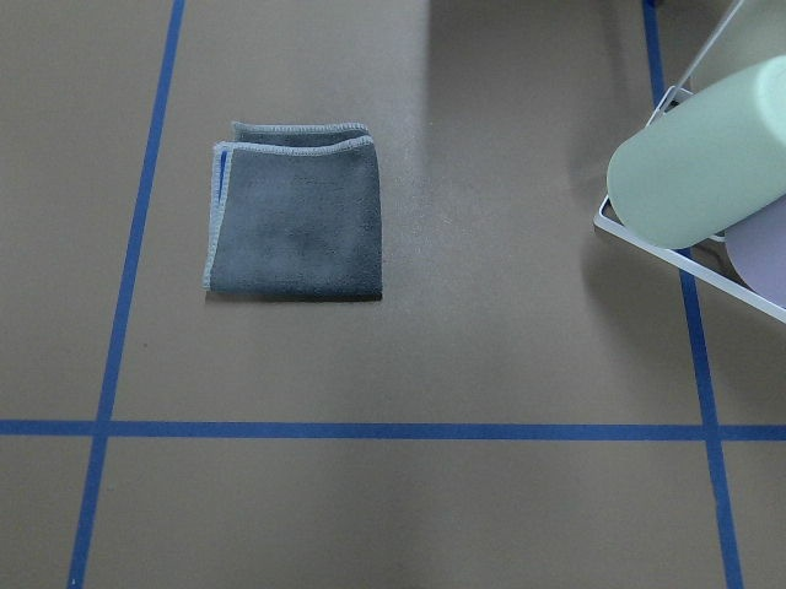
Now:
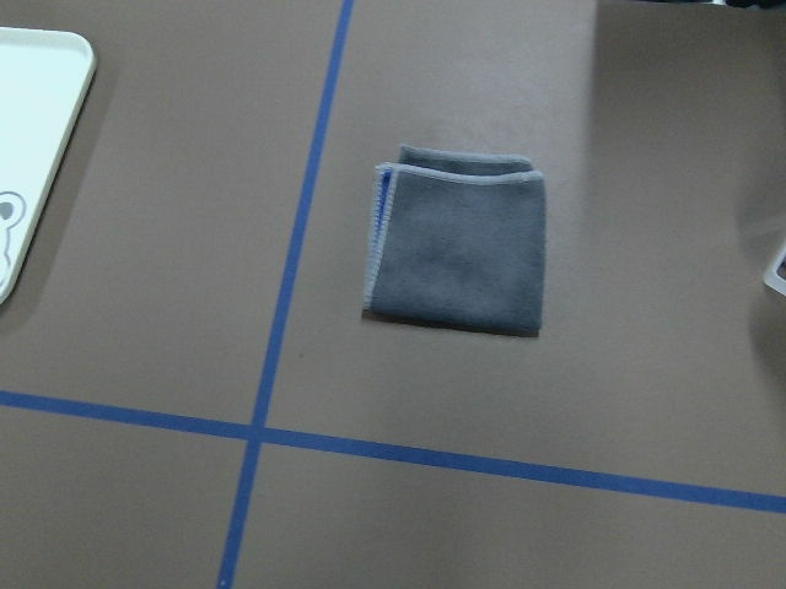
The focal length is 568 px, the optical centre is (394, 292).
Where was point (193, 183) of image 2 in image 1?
[26, 182]
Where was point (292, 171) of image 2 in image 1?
[129, 160]
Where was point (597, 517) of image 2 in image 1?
[444, 468]
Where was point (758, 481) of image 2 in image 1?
[596, 415]
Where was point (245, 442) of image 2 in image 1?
[90, 438]
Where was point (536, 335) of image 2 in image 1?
[378, 298]
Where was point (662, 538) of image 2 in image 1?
[507, 480]
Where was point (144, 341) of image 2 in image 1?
out of view
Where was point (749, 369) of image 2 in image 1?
[584, 309]
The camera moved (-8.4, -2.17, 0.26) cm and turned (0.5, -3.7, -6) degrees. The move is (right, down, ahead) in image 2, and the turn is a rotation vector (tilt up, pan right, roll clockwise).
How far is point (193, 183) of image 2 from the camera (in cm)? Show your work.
Same point in image 1: (26, 182)
Lens distortion: small
With the camera's turn undone = (26, 182) rotated by (-0.5, 3.7, 6) degrees = (89, 157)
Parallax in x = 89 - 193 = -104 px
Pixels from centre = 89 - 394 = -305 px
Depth = (focal length × move right - pixels from centre × move ahead) / parallax = (568 × (-8.4) - (-305) × 0.26) / (-104) = (-4771.2 - (-79.3)) / (-104) = -4691.9 / (-104) = 45.1 cm
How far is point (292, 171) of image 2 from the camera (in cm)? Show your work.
Same point in image 1: (129, 160)
Lens distortion: small
With the camera's turn undone = (129, 160) rotated by (-0.5, 3.7, 6) degrees = (187, 144)
Parallax in x = 187 - 292 = -105 px
Pixels from centre = 187 - 394 = -207 px
Depth = (focal length × move right - pixels from centre × move ahead) / parallax = (568 × (-8.4) - (-207) × 0.26) / (-105) = (-4771.2 - (-53.82)) / (-105) = -4717.38 / (-105) = 44.9 cm
